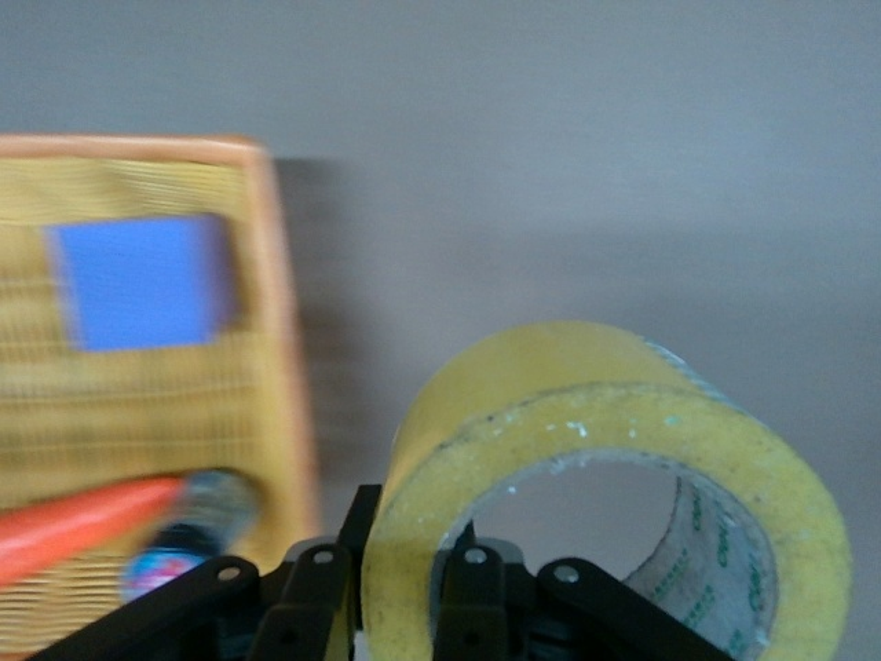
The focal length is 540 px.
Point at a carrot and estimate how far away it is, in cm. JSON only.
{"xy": [83, 530], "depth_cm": 31.3}
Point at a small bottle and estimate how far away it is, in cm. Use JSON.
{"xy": [193, 530], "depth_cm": 27.4}
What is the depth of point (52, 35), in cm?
28.0
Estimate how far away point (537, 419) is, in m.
0.101
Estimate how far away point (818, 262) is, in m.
0.357
